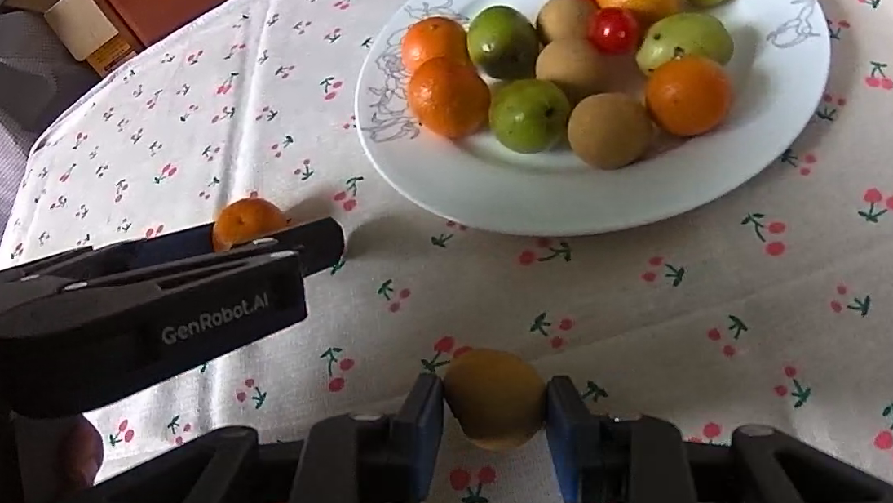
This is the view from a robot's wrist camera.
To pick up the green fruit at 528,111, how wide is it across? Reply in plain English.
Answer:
About 2.8 cm, judging by the image.
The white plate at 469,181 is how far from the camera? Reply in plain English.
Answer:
It's 21.9 cm away.
